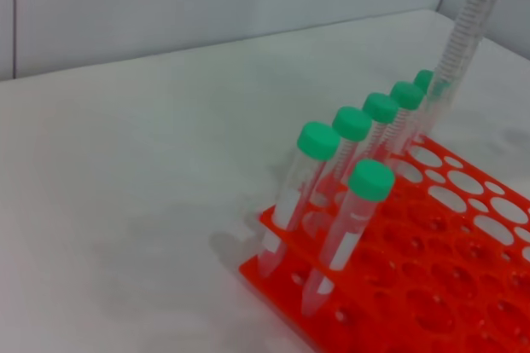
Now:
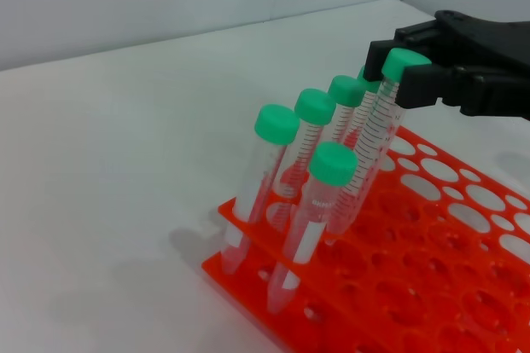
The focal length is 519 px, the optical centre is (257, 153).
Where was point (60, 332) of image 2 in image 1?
[111, 322]
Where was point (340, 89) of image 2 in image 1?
[375, 106]
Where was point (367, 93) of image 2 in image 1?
[403, 111]
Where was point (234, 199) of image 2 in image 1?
[273, 208]
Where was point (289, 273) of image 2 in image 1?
[325, 279]
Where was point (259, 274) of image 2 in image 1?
[292, 277]
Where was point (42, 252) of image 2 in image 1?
[94, 247]
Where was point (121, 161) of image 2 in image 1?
[165, 164]
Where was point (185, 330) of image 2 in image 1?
[223, 326]
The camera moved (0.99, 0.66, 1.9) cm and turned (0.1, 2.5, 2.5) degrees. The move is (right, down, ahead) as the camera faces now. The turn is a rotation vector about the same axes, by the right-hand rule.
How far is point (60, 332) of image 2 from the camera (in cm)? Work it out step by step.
Same point in image 1: (111, 322)
Lens distortion: small
Corrected for the turn = (111, 322) rotated by (-0.1, -2.5, -2.5) degrees = (94, 332)
Parallax in x = 94 - 60 = 34 px
Pixels from centre = 94 - 257 = -163 px
Depth = (focal length * move right - pixels from centre * move ahead) / parallax = (519 * 0.99 - (-163) * 1.9) / 34 = (513.81 - (-309.7)) / 34 = 823.51 / 34 = 24.2 cm
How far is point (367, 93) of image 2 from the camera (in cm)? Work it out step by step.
Same point in image 1: (403, 111)
Lens distortion: small
Corrected for the turn = (403, 111) rotated by (-0.1, -2.5, -2.5) degrees = (377, 107)
Parallax in y = 107 - 93 = 14 px
Pixels from centre = 107 - 153 = -46 px
Depth = (focal length * move down - pixels from centre * move ahead) / parallax = (519 * 0.66 - (-46) * 1.9) / 14 = (342.54 - (-87.4)) / 14 = 429.94 / 14 = 30.7 cm
